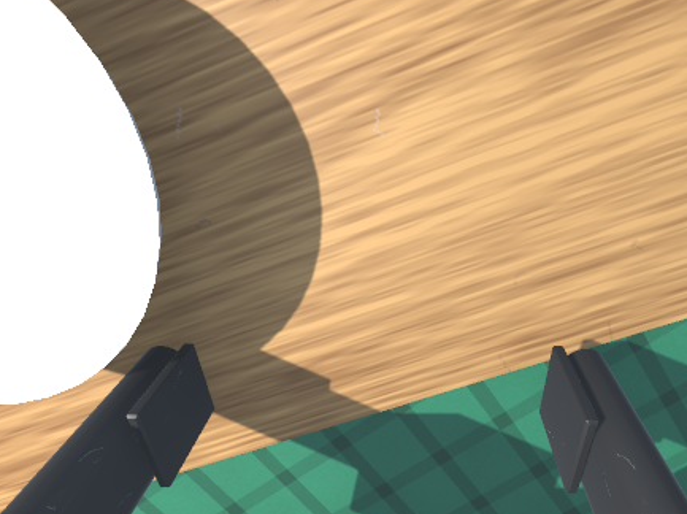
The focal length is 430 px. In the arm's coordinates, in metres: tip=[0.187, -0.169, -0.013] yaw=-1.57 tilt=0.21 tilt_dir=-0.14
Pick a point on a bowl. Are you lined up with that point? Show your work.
Bowl: pixel (45, 195)
Where the gripper would land: (375, 367)
Gap right in the picture ≈ -0.064 m
Gap up in the picture ≈ 0.041 m
Picture right, in the arm's axes = (cos(yaw), sin(yaw)) = (cos(-1.57), sin(-1.57)) = (0.001, -1.000)
Picture up, in the arm's axes = (-sin(yaw), cos(yaw)) = (1.000, 0.001)
Move = gap right * picture right + gap up * picture up = -0.064 * (0.001, -1.000) + 0.041 * (1.000, 0.001) = (0.041, 0.064) m
Target = tip + move = (0.187, -0.169) + (0.041, 0.064) = (0.228, -0.105) m
Length of the move = sqrt(0.041^2 + 0.064^2) = 0.076 m
Lined up (within 0.02 m)? 0.076 >= 0.02, so no
